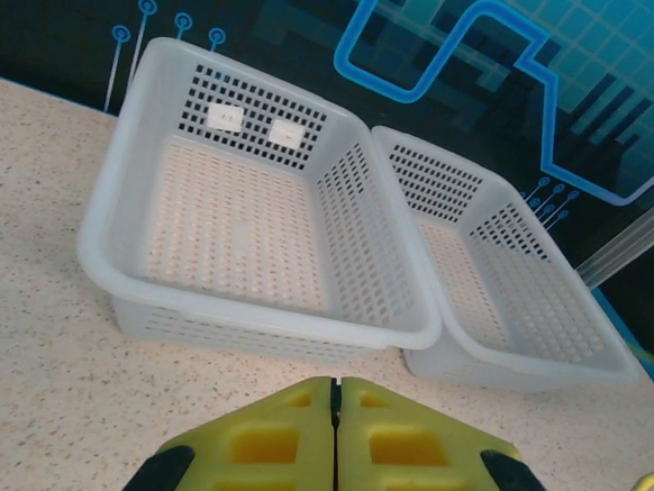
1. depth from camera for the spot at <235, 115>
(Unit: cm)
~51.7 centimeters
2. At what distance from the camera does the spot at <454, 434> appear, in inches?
~2.7 inches
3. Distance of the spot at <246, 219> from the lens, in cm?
~47.5 centimeters
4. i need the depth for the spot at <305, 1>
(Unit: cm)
~46.5 centimeters
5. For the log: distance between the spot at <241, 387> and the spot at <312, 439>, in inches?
~11.8 inches
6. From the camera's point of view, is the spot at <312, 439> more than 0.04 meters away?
Yes
